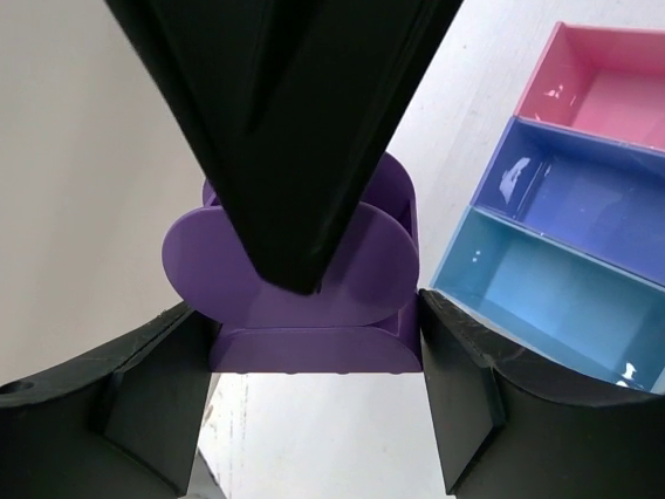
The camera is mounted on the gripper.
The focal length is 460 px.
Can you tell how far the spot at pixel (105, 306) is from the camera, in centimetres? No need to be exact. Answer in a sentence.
The z-distance from the camera to the spot at pixel (105, 306) is 54 centimetres.
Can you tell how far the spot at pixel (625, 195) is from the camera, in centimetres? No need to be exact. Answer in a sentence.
The z-distance from the camera to the spot at pixel (625, 195) is 35 centimetres.
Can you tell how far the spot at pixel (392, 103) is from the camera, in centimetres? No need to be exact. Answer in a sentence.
The z-distance from the camera to the spot at pixel (392, 103) is 7 centimetres.
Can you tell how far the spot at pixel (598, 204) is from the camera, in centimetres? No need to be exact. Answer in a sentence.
The z-distance from the camera to the spot at pixel (598, 204) is 36 centimetres.
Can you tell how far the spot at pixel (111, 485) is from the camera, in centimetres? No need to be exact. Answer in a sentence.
The z-distance from the camera to the spot at pixel (111, 485) is 8 centimetres.
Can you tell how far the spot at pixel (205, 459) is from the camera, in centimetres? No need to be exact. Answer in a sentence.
The z-distance from the camera to the spot at pixel (205, 459) is 70 centimetres.
